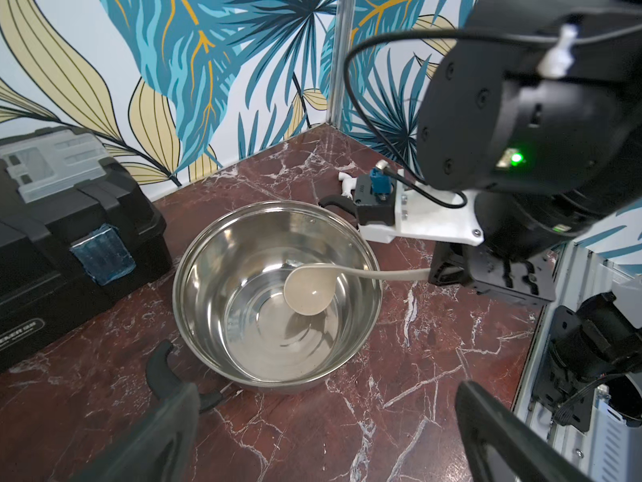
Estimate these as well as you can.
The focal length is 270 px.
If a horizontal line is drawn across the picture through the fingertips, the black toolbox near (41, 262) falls above it.
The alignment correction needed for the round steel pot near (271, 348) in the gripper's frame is 8.1 centimeters to the left and 23.0 centimeters down.
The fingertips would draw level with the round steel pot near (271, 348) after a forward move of 22.8 centimeters.
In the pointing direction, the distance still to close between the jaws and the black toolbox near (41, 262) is 19.9 centimeters.
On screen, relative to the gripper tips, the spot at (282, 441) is lower.
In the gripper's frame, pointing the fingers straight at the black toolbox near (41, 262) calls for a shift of 32.2 centimeters to the left and 7.0 centimeters down.
